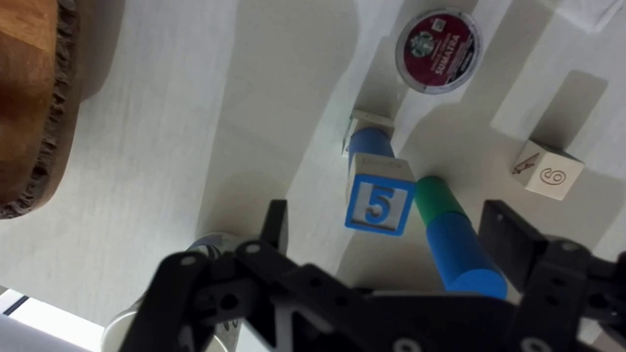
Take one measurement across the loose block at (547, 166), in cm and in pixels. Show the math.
Real size ≈ 3.3 cm
Opposite edges: (533, 192), (557, 149)
Size in pixels = √((557 − 533)² + (192 − 149)²) = 49 px
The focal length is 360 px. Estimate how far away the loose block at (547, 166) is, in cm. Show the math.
Depth = focal length × real size / size in pixels = 360 × 3.3 / 49 = 24.2 cm
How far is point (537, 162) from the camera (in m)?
0.250
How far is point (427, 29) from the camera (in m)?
0.207
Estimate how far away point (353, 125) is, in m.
0.247
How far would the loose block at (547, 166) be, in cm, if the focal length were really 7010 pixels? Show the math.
Depth = focal length × real size / size in pixels = 7010 × 3.3 / 49 = 472.1 cm
